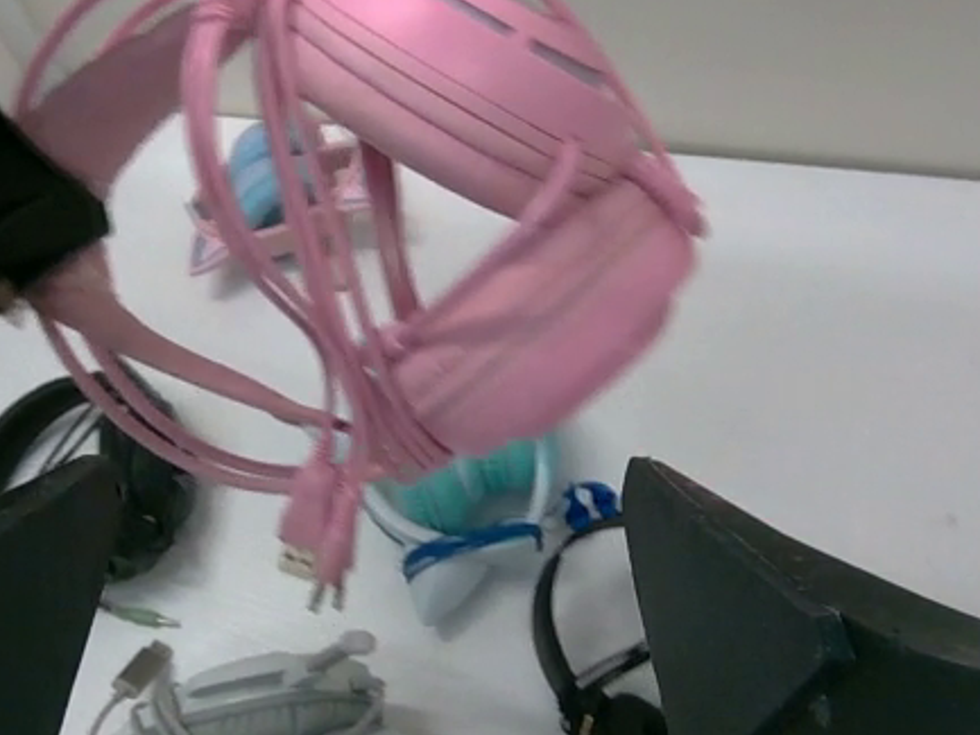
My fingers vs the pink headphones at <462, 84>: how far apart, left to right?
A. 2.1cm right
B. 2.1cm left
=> A
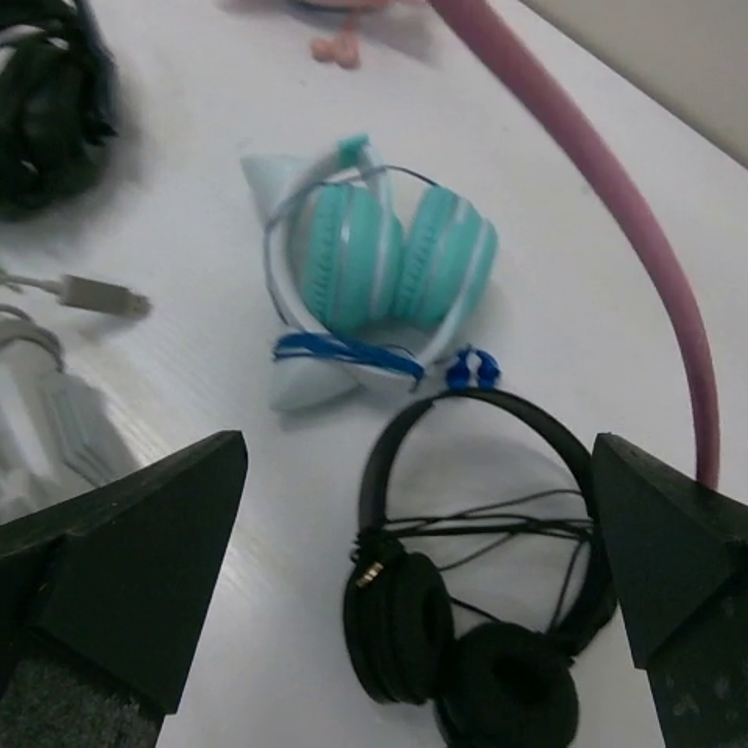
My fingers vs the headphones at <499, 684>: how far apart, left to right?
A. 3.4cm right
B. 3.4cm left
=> A
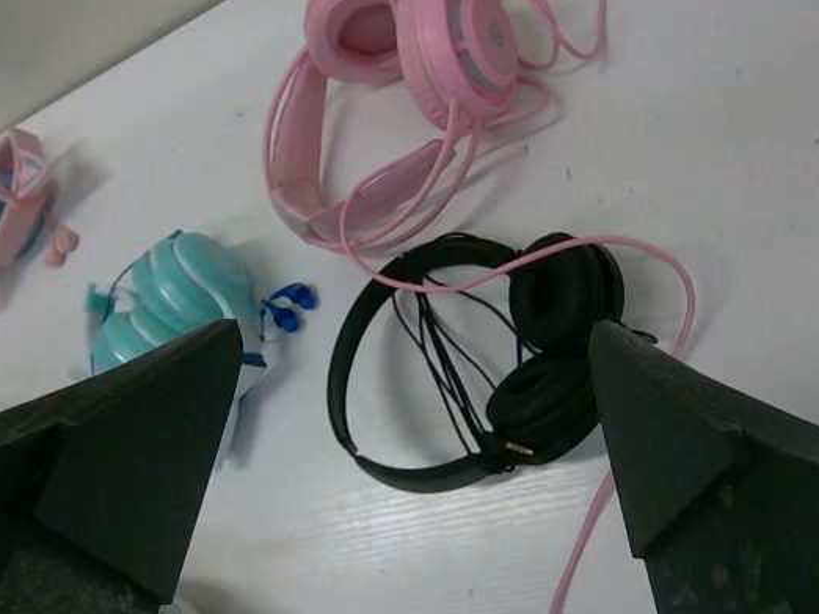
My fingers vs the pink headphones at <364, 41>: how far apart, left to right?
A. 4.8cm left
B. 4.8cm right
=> A
